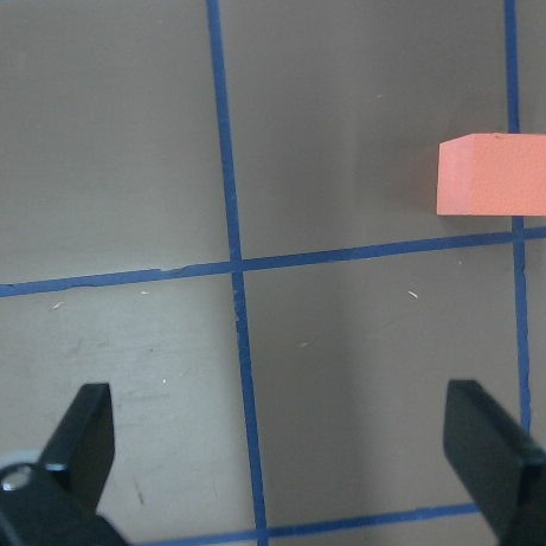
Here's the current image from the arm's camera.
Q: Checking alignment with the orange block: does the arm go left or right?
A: Right
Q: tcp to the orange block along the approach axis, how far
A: Approximately 26.2 cm
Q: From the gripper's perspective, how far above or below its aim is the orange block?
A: Up 5.1 cm
